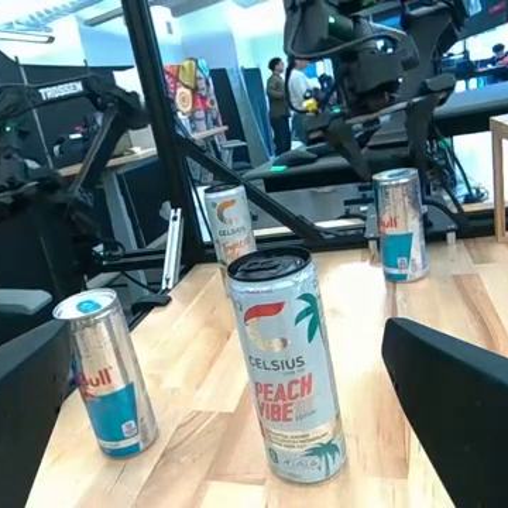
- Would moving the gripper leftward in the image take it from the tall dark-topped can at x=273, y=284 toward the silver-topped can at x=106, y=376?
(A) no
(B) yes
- (B)
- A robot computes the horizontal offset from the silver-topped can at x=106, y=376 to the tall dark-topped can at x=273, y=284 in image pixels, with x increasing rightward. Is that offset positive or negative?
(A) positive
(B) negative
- (A)
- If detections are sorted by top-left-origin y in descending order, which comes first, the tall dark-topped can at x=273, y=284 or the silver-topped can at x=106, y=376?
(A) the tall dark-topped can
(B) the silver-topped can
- (B)
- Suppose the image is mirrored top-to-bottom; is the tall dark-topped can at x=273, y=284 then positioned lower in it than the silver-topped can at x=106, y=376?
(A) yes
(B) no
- (A)
